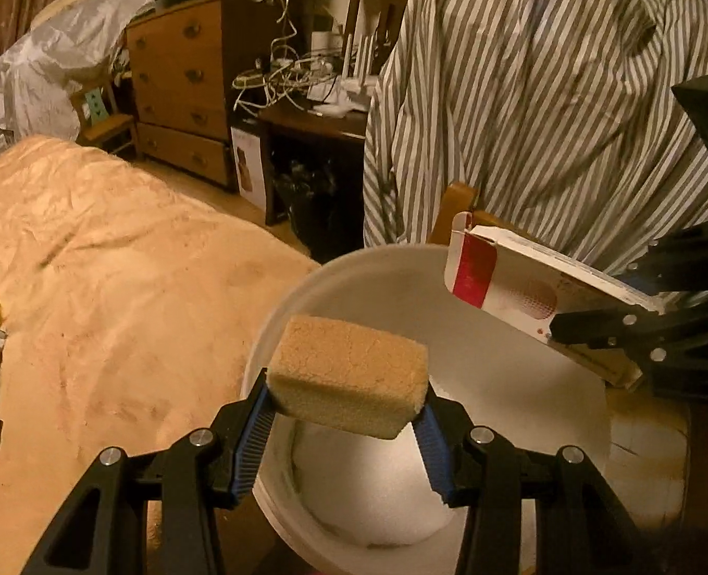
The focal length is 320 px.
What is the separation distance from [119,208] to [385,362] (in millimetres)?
364

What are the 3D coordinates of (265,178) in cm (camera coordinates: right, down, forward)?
(-29.4, -36.6, 100.0)

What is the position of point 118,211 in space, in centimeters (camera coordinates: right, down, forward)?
(-27.2, -9.1, 29.0)

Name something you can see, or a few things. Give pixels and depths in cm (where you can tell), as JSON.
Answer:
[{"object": "white bucket", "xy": [291, 302], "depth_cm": 19.6}, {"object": "bed", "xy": [95, 277], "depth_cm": 23.0}, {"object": "cable-strewn desk", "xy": [313, 111]}, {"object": "tan sponge block", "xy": [349, 373], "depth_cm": 9.7}, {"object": "dresser", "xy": [181, 79], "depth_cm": 95.5}]

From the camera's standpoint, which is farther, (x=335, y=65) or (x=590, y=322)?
(x=335, y=65)

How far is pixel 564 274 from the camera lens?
0.437ft

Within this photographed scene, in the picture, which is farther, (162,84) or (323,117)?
(162,84)

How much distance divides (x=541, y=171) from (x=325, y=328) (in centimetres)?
63.8

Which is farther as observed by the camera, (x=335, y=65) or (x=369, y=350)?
(x=335, y=65)

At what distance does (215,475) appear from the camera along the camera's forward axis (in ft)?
0.201

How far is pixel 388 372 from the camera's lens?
9.8 cm

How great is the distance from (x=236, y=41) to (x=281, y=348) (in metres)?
1.157

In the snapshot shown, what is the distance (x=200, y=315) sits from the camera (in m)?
0.223

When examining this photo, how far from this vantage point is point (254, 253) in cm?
27.4

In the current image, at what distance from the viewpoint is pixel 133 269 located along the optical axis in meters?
0.240

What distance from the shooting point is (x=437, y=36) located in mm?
461

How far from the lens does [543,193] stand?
0.567 m

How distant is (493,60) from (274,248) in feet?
1.783
